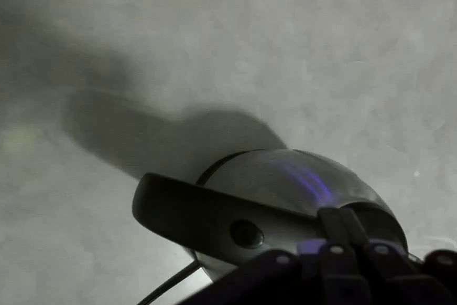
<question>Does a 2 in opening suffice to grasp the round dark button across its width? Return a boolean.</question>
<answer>true</answer>
